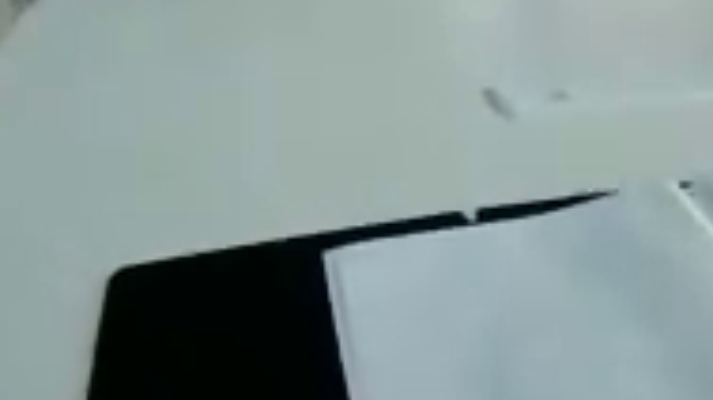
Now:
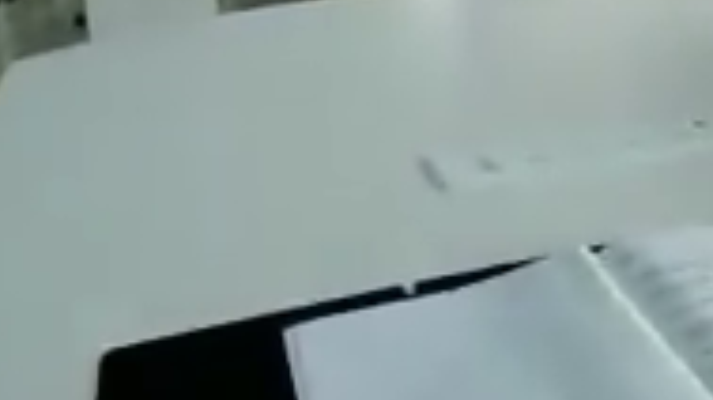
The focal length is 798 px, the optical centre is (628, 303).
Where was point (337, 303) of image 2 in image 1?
[388, 227]
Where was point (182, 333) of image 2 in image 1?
[206, 252]
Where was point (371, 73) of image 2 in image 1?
[429, 5]
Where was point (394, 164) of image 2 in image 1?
[453, 90]
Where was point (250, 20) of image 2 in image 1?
out of view
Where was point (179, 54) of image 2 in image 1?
out of view
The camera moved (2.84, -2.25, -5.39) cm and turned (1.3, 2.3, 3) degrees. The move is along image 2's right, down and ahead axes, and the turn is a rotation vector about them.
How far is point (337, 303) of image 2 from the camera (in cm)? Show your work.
Same point in image 1: (388, 227)
Lens distortion: too large to triangulate
Depth ≈ 43.0 cm
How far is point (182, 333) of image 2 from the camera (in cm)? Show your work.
Same point in image 1: (206, 252)
Lens distortion: too large to triangulate
Depth ≈ 39.4 cm
